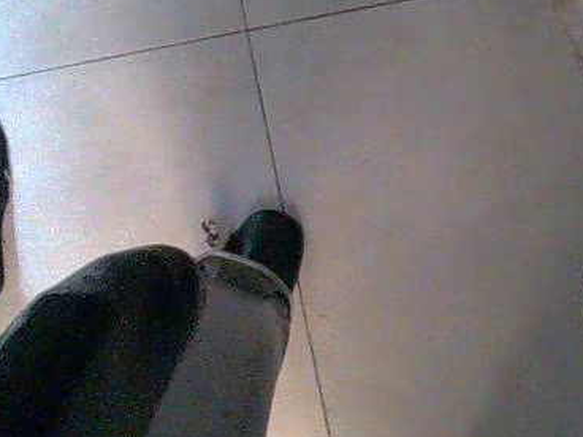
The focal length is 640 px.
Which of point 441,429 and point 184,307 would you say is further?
point 441,429

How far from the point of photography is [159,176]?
0.62m

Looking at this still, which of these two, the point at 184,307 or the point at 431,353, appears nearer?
the point at 184,307

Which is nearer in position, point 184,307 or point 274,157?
point 184,307

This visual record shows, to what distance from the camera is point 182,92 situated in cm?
61.4

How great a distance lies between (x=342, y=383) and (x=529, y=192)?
0.27 m

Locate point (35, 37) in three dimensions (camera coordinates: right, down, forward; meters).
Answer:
(-0.241, -0.171, 0.617)

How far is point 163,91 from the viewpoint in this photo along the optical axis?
61.5cm

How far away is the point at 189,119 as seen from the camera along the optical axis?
0.62m

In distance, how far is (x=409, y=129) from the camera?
2.006 ft

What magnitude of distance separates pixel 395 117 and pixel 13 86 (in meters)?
0.36

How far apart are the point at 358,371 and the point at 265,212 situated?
18.4cm

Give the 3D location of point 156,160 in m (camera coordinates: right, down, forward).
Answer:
(-0.128, -0.055, 0.620)

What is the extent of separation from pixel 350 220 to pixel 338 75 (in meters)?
0.14

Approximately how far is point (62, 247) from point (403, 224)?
1.084 ft

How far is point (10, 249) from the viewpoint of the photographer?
63.4 cm

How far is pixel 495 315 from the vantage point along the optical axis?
24.59 inches

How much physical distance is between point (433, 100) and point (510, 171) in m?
0.10

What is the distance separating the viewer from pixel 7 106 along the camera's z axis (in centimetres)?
62.3

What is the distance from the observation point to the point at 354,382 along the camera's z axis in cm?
63.3

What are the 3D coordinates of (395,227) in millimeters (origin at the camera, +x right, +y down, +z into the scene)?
(102, 9, 619)
